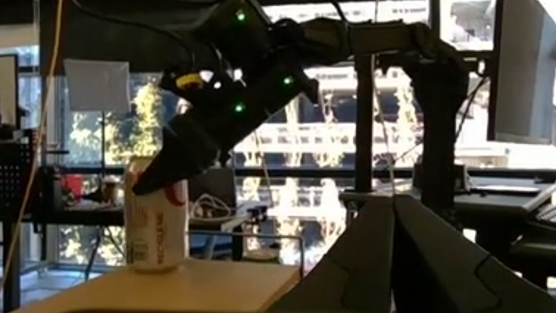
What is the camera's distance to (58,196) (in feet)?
9.272

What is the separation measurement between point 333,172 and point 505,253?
223.4 centimetres

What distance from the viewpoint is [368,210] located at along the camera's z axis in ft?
0.305

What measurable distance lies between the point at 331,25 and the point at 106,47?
343.4 cm

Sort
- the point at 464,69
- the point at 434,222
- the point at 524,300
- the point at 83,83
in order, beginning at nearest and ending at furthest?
the point at 524,300, the point at 434,222, the point at 464,69, the point at 83,83

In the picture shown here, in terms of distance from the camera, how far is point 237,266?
1.783 feet

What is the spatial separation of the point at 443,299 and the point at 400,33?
0.613m

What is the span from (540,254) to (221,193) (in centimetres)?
201.2

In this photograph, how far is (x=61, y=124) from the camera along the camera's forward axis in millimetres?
3715

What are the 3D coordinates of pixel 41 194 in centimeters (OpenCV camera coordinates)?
(-129.4, 20.8, 279.3)

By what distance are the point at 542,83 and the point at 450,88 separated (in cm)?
80.3

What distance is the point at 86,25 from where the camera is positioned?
368.0 centimetres

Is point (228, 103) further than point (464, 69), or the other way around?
point (464, 69)

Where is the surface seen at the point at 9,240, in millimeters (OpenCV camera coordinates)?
(-1504, 470, 2880)

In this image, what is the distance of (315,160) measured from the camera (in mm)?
3261

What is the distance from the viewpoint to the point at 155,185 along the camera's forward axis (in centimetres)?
50.5

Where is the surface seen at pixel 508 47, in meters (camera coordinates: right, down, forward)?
(0.516, -0.244, 1.007)

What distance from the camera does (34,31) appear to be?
3762mm

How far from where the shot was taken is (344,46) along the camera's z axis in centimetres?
55.3

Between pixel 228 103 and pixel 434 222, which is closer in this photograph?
pixel 434 222

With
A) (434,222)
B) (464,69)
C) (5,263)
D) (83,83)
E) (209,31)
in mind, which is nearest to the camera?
(434,222)

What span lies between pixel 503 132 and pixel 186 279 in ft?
2.718

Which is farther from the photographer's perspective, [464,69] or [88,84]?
[88,84]
